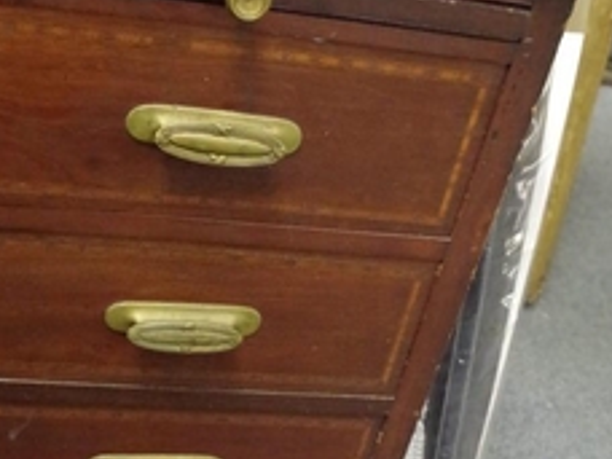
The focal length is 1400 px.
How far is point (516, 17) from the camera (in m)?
0.876
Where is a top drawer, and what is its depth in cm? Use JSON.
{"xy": [218, 65], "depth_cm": 86.3}
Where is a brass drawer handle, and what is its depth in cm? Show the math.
Location: (213, 135)
Edges: (127, 124), (299, 143)
Size in the image = sqrt((299 - 127)^2 + (143 - 124)^2) = 173 px
Actual size ≈ 10.7 cm
Distance = focal length * actual size / size in the image = 1400 * 10.7 / 173 = 86.6 cm
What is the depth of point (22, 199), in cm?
89.6
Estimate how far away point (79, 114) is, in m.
0.868
